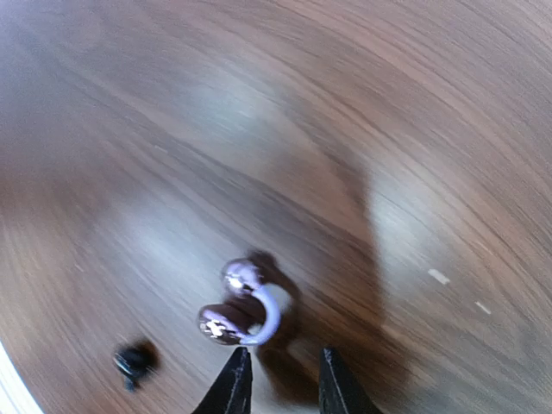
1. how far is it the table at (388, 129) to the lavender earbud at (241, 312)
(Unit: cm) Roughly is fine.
8 centimetres
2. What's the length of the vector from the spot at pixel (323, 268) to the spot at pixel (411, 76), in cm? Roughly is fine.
8 centimetres
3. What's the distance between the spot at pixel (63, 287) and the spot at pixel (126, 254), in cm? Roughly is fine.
6 centimetres
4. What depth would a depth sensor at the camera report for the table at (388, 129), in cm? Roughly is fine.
9 centimetres
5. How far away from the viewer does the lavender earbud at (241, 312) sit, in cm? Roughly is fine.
10 centimetres
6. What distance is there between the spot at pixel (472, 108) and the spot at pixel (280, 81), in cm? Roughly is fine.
7 centimetres
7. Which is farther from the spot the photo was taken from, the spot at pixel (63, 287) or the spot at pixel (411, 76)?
The spot at pixel (63, 287)
